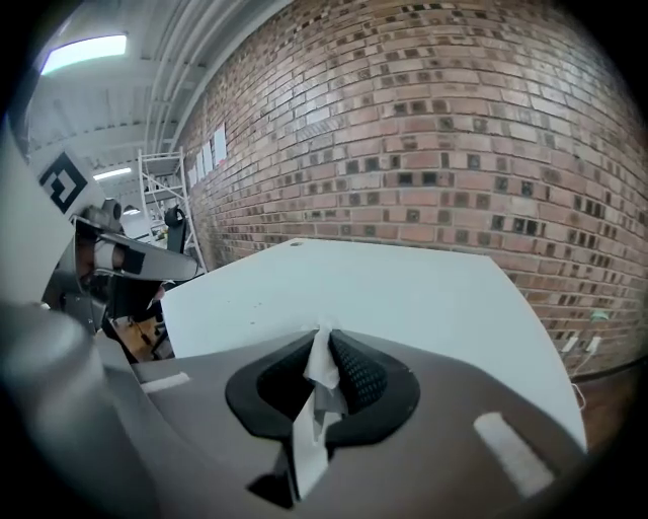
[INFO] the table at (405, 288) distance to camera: 28cm
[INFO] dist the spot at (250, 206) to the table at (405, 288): 98cm
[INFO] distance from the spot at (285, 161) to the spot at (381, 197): 49cm
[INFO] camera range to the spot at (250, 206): 91cm
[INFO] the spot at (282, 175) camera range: 69cm
